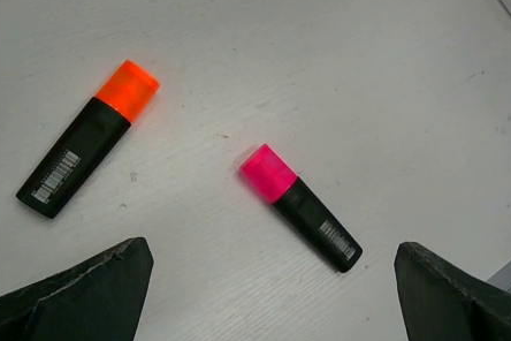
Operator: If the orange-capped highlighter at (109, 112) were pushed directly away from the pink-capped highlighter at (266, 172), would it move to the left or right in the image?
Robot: left
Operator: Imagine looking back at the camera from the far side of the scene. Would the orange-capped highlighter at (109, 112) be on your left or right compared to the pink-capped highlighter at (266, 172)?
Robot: right
